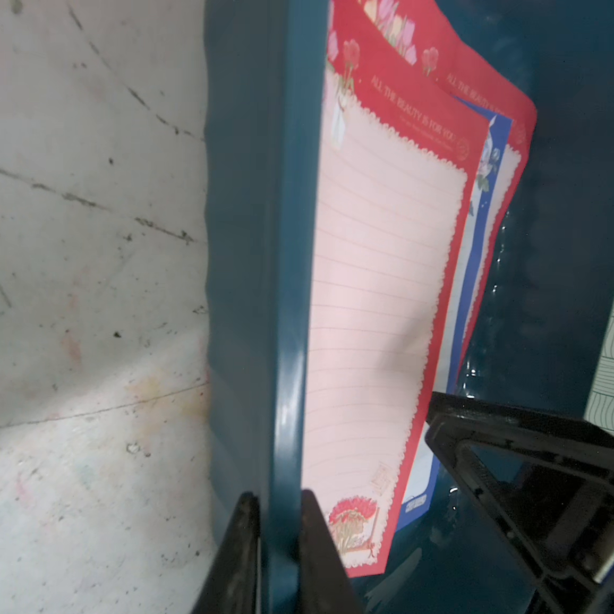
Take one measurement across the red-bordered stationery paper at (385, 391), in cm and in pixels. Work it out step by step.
True size: about 24.9 cm
Edge pixels: (372, 574), (409, 61)
Size in pixels = sqrt((409 - 372)^2 + (574 - 61)^2) = 514 px
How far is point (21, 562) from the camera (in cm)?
11.1
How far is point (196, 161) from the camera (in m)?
0.118
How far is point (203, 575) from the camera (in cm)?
15.8
